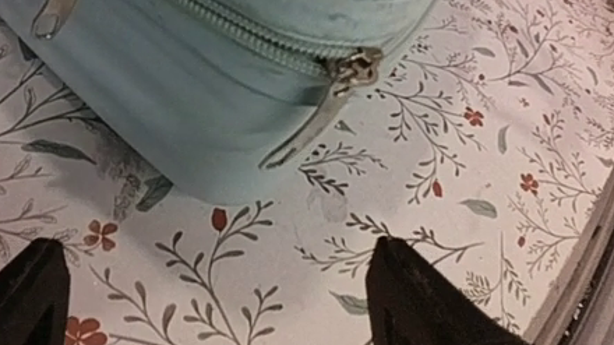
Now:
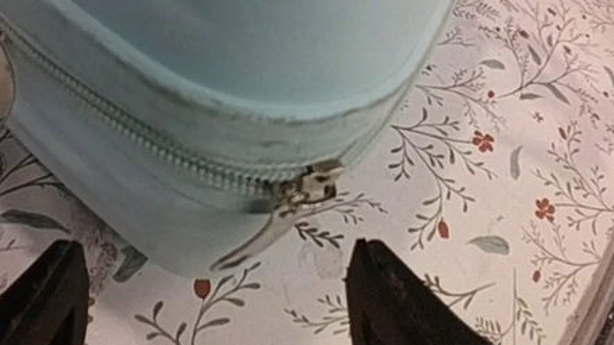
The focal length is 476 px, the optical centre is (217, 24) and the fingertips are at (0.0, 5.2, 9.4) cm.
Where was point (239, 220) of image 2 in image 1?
[287, 115]
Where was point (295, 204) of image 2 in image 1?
[347, 79]
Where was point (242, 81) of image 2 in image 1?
out of view
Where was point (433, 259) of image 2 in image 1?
[428, 214]
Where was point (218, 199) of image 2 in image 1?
[276, 85]
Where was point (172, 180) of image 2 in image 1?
[235, 68]
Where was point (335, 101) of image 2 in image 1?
out of view
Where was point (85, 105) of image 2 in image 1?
out of view
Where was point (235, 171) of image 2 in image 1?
[301, 46]
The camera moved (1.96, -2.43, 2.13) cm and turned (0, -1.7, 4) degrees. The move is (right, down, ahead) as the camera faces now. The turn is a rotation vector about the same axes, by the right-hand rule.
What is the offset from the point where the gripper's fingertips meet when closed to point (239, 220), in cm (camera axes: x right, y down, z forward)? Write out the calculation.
In image 1: (287, 115)
Lens distortion: too large to triangulate
Depth ≈ 10.5 cm
Right of the camera ≈ 0.5 cm
Down from the camera ≈ 4.6 cm
From the fingertips = (right, down, depth) − fingertips = (0.5, 4.6, 10.5) − (0.0, 5.2, 9.4) = (0.5, -0.6, 1.1) cm
Would closing now pinch that exact spot? maybe
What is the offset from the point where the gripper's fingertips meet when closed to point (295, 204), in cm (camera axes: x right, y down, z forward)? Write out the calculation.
In image 1: (347, 79)
Lens distortion: small
Without the rotation = (347, 79) rotated by (0, 1.7, -4) degrees = (366, 70)
Disparity in y = 70 − 204 = -134 px
Pixels from centre = 70 − 24 = 46 px
Depth = (focal length × move down − pixels from centre × move ahead) / disparity = (476 × (-2.43) − 46 × 2.13) / (-134) = (-1156.68 − 97.98) / (-134) = -1254.66 / (-134) = 9.4 cm
Right of the camera ≈ 1.6 cm
Down from the camera ≈ 3.8 cm
From the fingertips = (right, down, depth) − fingertips = (1.6, 3.8, 9.4) − (0.0, 5.2, 9.4) = (1.6, -1.4, 0.0) cm
Would closing now pinch that exact spot? maybe
